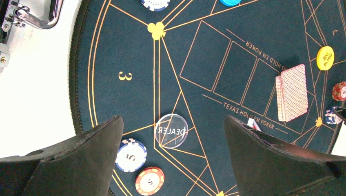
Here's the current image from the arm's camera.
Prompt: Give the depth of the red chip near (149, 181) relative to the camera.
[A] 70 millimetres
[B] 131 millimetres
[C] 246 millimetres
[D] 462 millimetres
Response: [C]

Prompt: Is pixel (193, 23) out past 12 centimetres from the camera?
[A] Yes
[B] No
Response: [A]

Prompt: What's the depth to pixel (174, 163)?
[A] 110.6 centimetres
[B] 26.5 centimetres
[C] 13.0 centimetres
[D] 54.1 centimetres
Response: [B]

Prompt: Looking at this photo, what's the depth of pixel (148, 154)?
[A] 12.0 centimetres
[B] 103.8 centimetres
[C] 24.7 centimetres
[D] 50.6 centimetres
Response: [C]

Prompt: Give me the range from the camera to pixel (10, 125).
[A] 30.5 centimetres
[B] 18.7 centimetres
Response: [B]

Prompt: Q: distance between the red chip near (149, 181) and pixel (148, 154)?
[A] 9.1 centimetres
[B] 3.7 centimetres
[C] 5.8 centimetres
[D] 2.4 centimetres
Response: [B]

